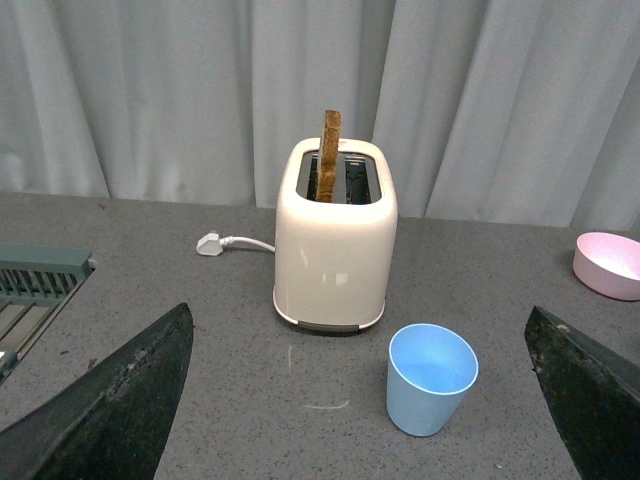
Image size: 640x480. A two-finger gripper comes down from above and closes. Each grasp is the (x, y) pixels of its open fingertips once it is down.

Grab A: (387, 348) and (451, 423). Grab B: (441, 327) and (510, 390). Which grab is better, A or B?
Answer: A

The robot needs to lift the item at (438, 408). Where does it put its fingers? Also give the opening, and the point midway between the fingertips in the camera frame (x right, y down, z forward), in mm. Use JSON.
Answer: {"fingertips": [[380, 359], [476, 397]], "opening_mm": 90, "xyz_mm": [98, 122, 367]}

